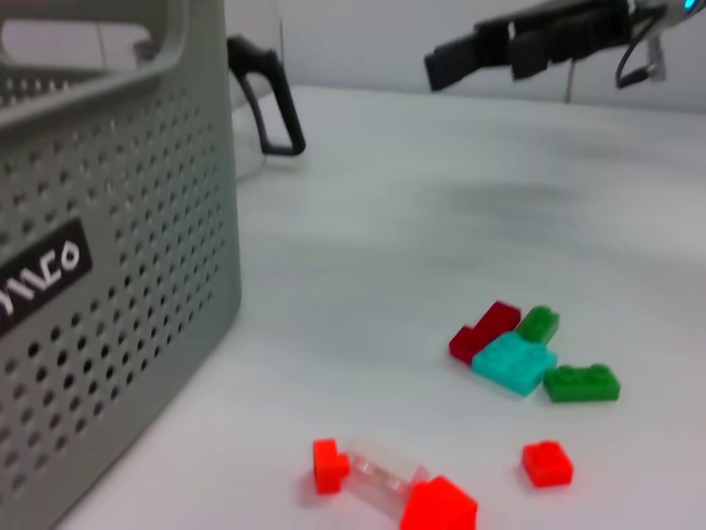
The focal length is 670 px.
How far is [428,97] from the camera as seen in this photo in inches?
34.08

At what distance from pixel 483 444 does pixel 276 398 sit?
10.1cm

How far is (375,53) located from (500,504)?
0.74 meters

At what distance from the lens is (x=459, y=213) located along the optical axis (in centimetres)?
53.3

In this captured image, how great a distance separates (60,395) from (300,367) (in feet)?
0.45

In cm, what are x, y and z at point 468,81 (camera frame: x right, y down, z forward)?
(15.9, -24.6, 87.9)

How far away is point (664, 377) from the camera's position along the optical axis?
0.34m

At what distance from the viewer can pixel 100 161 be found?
24.6 cm

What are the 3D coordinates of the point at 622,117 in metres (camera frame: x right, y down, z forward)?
(0.315, -0.173, 0.772)

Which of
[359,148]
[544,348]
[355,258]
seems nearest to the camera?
[544,348]

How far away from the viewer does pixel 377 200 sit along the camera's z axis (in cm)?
55.9

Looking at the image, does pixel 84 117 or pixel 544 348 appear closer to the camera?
pixel 84 117

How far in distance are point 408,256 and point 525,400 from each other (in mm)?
163

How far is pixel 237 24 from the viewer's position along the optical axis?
2.703 ft

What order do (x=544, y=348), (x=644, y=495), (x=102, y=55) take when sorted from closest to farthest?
(x=644, y=495) < (x=544, y=348) < (x=102, y=55)

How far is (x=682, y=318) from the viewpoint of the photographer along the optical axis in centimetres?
39.0

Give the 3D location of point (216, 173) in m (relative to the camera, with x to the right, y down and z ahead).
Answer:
(-0.064, -0.047, 0.330)

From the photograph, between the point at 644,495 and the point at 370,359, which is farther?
the point at 370,359

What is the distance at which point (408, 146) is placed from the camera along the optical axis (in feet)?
2.27

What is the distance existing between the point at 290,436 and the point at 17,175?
161mm

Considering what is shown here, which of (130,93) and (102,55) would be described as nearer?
(130,93)

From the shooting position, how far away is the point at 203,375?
1.132ft

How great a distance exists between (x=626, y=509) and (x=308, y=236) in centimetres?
29.3
